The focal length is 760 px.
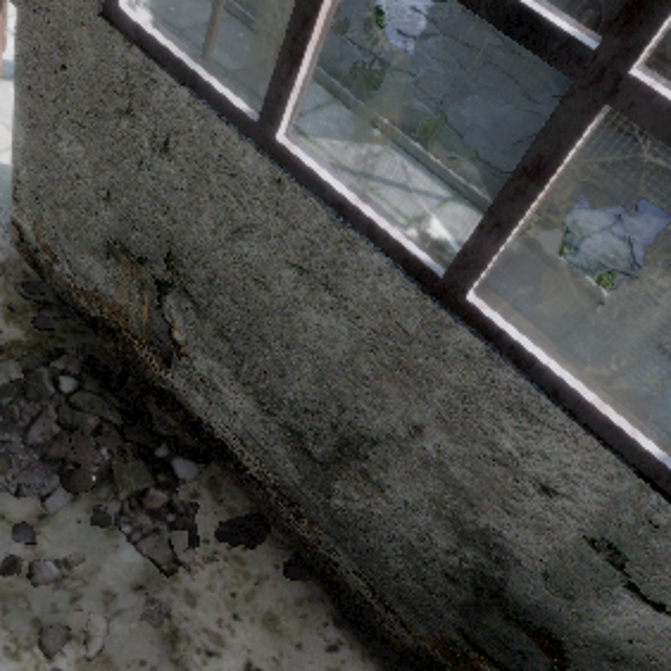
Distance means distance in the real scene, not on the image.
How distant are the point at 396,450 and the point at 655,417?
4.58 m

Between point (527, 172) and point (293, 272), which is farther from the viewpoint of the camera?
point (293, 272)

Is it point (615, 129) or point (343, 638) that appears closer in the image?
point (343, 638)

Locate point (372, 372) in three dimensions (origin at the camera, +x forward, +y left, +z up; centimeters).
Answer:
(428, -17, -21)

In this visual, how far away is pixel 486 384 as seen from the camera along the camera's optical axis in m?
3.83

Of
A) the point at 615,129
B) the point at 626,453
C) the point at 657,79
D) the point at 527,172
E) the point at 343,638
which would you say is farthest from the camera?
the point at 615,129

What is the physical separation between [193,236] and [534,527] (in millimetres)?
2580

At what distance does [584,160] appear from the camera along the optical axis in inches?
431

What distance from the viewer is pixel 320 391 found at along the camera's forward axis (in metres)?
4.63

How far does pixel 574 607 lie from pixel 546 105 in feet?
29.1

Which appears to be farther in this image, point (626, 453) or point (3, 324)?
point (3, 324)

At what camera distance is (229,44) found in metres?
9.91

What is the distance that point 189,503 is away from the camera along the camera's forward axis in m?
5.49

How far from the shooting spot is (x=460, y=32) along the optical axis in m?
12.2

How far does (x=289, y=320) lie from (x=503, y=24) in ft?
6.63

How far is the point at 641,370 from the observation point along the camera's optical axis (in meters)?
8.49

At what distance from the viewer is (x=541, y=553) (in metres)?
4.09

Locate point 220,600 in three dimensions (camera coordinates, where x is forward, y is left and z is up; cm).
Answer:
(513, 82, -184)

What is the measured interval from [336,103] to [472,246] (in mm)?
6759

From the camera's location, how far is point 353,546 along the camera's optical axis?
5.11m

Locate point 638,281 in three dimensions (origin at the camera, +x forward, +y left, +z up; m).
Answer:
(9.52, -3.41, 0.59)

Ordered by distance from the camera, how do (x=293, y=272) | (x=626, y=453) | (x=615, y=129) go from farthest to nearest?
(x=615, y=129)
(x=293, y=272)
(x=626, y=453)

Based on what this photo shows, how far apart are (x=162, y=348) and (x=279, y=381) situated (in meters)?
1.19
